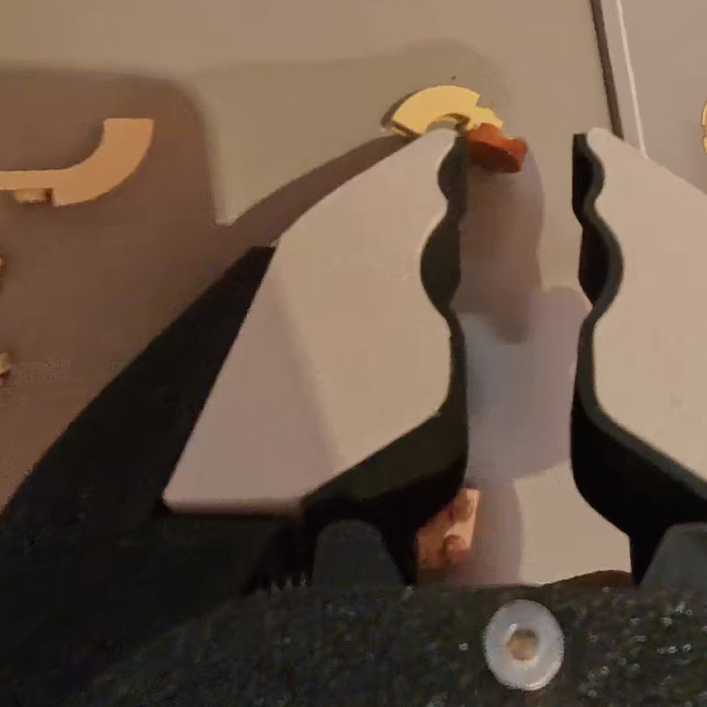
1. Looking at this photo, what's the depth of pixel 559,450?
16.5 centimeters
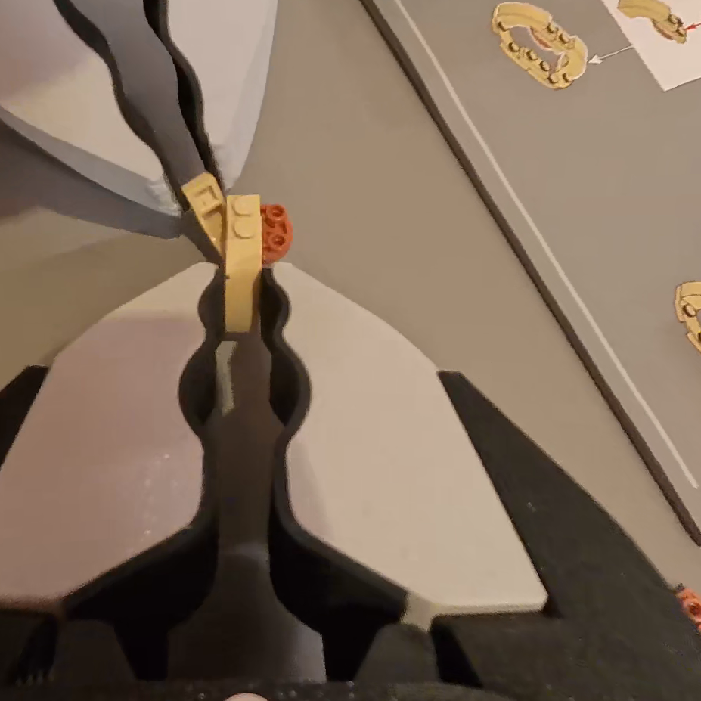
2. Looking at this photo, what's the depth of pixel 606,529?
8.0 centimeters
